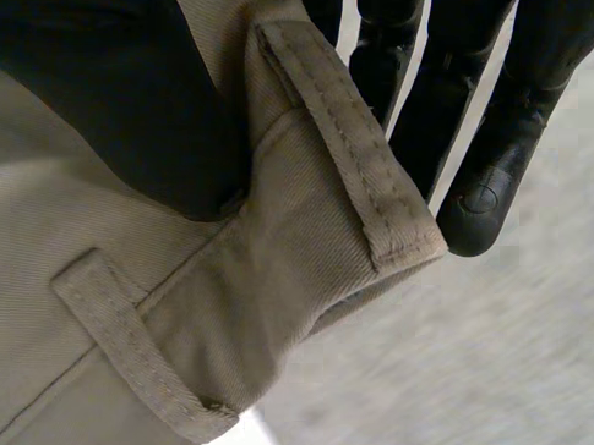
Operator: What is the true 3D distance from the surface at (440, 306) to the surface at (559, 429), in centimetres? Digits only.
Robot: 18.7
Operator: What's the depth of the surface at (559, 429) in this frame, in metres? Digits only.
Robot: 0.513
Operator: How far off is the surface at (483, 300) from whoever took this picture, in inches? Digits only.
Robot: 22.4
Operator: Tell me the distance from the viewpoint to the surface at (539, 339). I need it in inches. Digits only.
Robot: 21.1
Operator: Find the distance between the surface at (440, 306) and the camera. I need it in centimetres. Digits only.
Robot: 58.9
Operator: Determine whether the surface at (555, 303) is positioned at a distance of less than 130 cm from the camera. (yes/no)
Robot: Yes.
